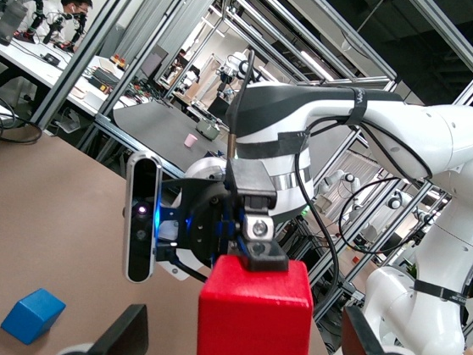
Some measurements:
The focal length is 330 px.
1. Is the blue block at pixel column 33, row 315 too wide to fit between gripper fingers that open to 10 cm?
no
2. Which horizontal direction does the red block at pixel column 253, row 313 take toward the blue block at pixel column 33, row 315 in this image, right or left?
left
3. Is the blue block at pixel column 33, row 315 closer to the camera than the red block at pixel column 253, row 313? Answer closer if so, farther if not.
farther
